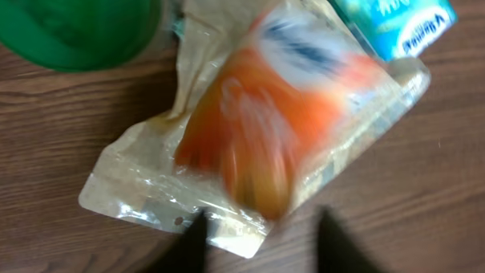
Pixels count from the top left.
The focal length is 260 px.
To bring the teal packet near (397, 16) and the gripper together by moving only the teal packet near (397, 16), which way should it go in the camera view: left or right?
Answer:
left
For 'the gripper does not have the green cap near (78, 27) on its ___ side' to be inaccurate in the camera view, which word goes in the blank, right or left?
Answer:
left
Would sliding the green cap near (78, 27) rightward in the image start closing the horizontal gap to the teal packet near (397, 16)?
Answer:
yes
